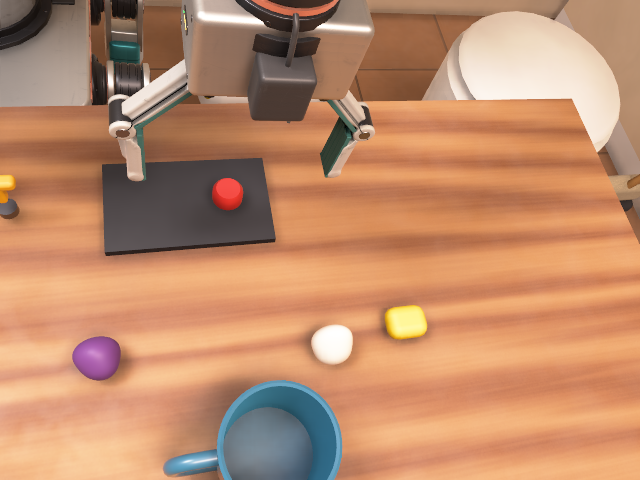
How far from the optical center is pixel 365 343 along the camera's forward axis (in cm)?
49.7

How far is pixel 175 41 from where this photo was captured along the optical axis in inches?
64.63

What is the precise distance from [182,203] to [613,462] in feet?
1.490

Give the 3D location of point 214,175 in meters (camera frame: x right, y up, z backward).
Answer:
(-0.101, 0.062, -0.532)

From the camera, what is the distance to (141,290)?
1.564ft

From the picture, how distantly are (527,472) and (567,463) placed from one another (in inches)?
1.60

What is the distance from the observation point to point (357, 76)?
1.729 meters

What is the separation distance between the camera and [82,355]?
1.362 ft

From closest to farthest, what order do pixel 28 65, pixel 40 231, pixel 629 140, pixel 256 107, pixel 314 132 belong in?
pixel 256 107
pixel 40 231
pixel 314 132
pixel 28 65
pixel 629 140

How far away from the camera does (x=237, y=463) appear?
1.400 ft

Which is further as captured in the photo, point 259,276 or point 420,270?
point 420,270

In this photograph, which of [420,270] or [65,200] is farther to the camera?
[420,270]

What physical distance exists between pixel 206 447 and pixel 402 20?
1.753 m

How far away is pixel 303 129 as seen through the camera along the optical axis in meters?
0.589

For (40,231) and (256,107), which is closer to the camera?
(256,107)

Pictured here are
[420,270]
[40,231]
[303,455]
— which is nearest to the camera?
[303,455]

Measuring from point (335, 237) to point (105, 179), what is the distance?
0.722ft

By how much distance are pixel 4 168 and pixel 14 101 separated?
376 millimetres

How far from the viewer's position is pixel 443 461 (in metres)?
0.465

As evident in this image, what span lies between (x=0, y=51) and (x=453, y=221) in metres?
0.730

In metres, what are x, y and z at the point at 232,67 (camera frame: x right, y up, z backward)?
(-0.048, 0.095, -0.304)

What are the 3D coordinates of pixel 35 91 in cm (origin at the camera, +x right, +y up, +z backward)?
(-42.3, 22.1, -82.5)

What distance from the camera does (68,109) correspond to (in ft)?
1.774
